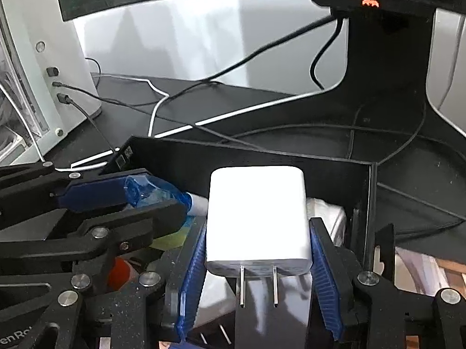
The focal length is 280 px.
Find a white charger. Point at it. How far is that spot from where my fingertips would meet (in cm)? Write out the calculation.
Where the fingertips would meet: pixel (260, 234), depth ≈ 12.9 cm
White charger: pixel (258, 216), depth ≈ 10.8 cm
Forward = object depth - fingertip depth = 10.8 - 12.9 = -2.1 cm
Right of the fingertips ≈ -0.1 cm
Down from the fingertips ≈ -1.3 cm
Straight-line distance = √(forward² + right² + down²) = √((-2.1)² + (-0.1)² + (-1.3)²) = 2.5 cm
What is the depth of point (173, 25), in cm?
59.4
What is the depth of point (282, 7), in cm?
45.6
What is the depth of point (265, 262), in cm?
9.9
